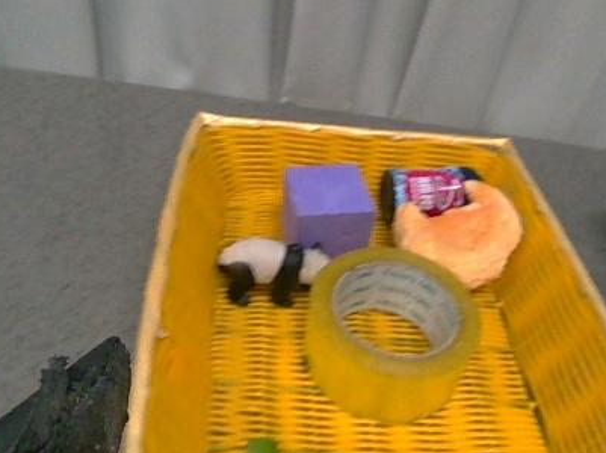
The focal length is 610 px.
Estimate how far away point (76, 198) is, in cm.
50.1
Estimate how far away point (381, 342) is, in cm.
42.6
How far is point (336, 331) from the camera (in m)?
0.362
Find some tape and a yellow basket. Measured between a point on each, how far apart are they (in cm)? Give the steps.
Tape: pixel (386, 385), depth ≈ 35.0 cm
Yellow basket: pixel (537, 444), depth ≈ 37.7 cm
Offset across the image ≈ 10.7 cm
Depth offset = 37.7 - 35.0 = 2.7 cm
Total distance = √(offset across the image² + depth offset²) = √(10.7² + 2.7²) = 11.0 cm
